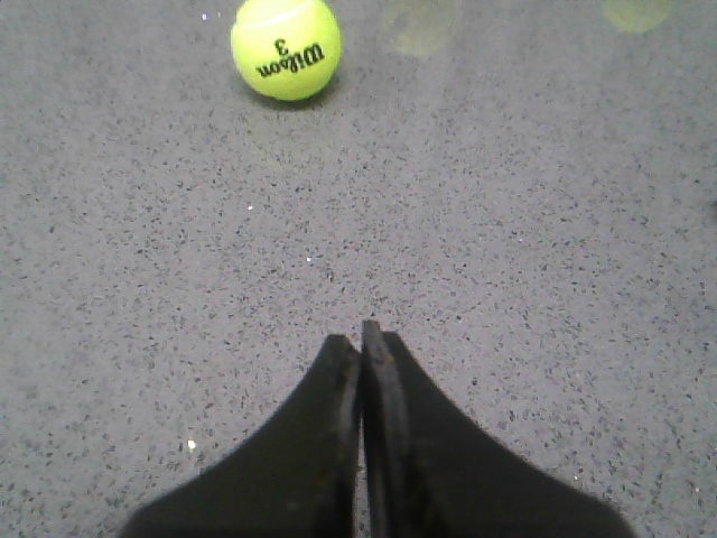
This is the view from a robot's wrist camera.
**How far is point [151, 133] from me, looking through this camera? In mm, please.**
The camera is 344 mm from point [151, 133].

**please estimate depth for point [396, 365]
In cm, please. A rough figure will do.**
Its depth is about 10 cm.

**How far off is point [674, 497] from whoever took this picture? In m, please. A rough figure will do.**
It's about 0.22 m away.

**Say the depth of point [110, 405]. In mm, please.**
I'd say 234 mm.

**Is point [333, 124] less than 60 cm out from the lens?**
Yes.

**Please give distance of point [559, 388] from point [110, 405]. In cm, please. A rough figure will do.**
Just about 19 cm.

